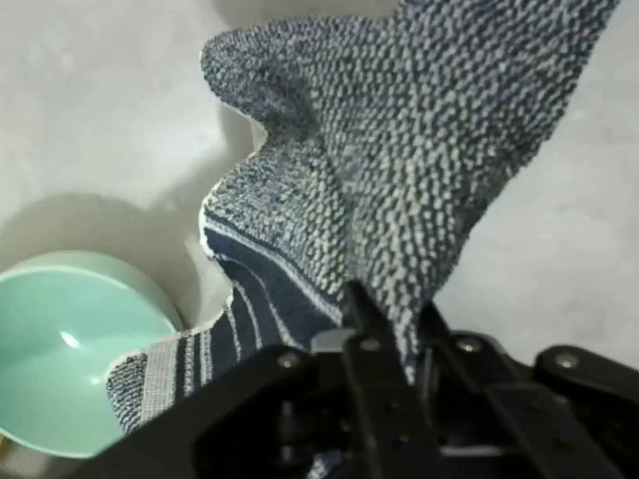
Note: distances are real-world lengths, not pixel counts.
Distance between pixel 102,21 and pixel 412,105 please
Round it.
27 centimetres
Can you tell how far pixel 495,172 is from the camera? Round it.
14 centimetres
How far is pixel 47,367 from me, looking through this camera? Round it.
42 centimetres
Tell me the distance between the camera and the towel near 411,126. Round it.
14 centimetres
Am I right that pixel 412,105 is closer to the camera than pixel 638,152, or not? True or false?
true
